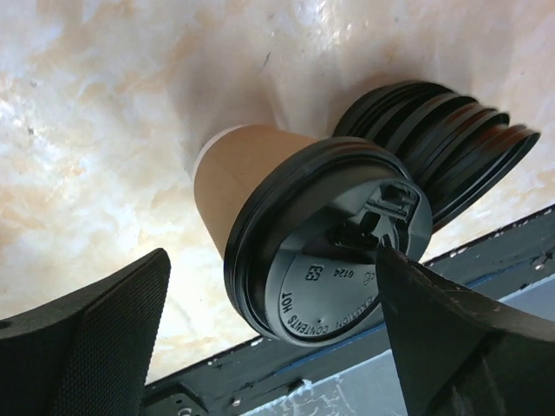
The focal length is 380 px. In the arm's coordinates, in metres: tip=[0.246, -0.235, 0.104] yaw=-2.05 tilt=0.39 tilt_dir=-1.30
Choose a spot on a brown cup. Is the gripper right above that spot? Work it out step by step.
Brown cup: at (246, 151)
Where the gripper would land: (272, 256)
Gap right in the picture ≈ 0.001 m
Gap up in the picture ≈ 0.024 m
Picture right, in the arm's axes = (cos(yaw), sin(yaw)) = (cos(-2.05), sin(-2.05)) = (-0.461, -0.887)
Picture up, in the arm's axes = (-sin(yaw), cos(yaw)) = (0.887, -0.461)
Move = gap right · picture right + gap up · picture up = 0.001 · (-0.461, -0.887) + 0.024 · (0.887, -0.461) = (0.021, -0.012) m
Target = tip + move = (0.246, -0.235) + (0.021, -0.012) = (0.267, -0.247) m
Length of the move = √(0.021² + (-0.012)²) = 0.024 m
Lined up (within 0.02 m)? 0.024 ≥ 0.02, so no
